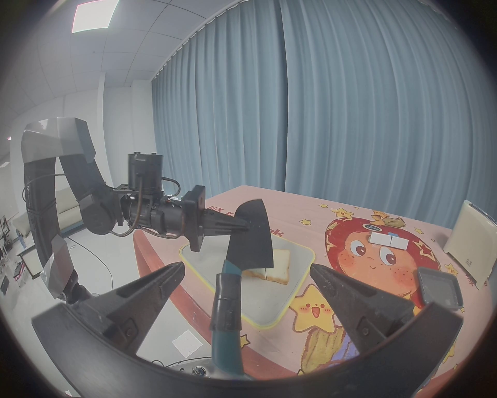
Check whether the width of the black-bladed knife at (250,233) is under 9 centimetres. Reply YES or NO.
YES
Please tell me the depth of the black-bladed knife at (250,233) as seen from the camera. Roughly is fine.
approximately 8 inches
